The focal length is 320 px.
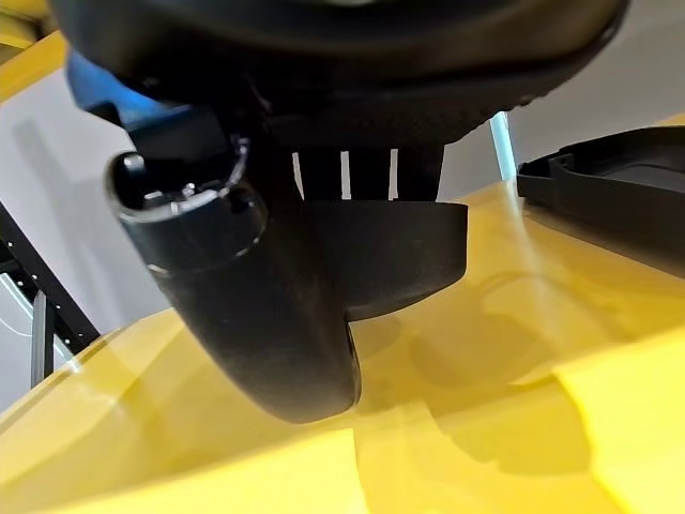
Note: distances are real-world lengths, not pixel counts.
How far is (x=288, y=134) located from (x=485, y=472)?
122mm

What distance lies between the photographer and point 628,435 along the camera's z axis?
0.10 metres

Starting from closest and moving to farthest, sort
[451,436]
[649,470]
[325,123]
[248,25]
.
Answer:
1. [248,25]
2. [325,123]
3. [649,470]
4. [451,436]

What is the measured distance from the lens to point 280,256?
0.06m

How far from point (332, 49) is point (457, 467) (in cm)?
13.2

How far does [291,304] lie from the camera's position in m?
0.07

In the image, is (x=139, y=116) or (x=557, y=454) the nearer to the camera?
(x=139, y=116)

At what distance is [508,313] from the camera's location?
0.18 metres

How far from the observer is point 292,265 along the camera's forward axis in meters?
0.06

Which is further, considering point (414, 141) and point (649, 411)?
point (649, 411)

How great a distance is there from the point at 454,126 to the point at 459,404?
0.12 m

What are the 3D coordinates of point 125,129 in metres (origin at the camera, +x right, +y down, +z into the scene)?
(-0.036, -0.022, 0.054)

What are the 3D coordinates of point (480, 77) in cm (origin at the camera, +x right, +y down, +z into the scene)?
(2.3, -3.1, 5.4)

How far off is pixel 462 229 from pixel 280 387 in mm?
68

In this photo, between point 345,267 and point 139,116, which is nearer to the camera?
point 139,116

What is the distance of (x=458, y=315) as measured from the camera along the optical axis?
0.20 metres

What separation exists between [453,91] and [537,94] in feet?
0.06

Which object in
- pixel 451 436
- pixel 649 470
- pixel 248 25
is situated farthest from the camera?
pixel 451 436

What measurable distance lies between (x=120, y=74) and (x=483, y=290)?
215mm

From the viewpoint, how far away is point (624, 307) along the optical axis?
0.15m

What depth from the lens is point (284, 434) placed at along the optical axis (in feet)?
0.55

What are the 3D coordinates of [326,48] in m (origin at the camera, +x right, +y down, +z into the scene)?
(-0.002, -0.030, 0.045)

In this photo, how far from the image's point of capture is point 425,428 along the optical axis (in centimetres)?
13.6
